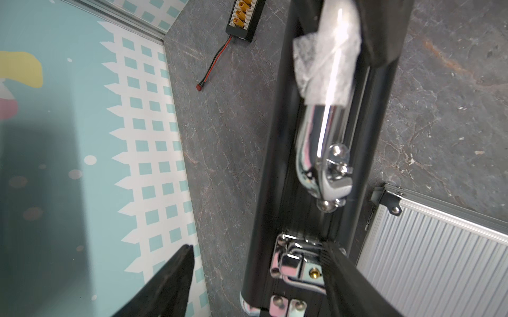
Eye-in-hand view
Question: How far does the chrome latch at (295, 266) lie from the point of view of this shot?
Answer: 97 mm

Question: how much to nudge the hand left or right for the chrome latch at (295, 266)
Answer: right 21 mm

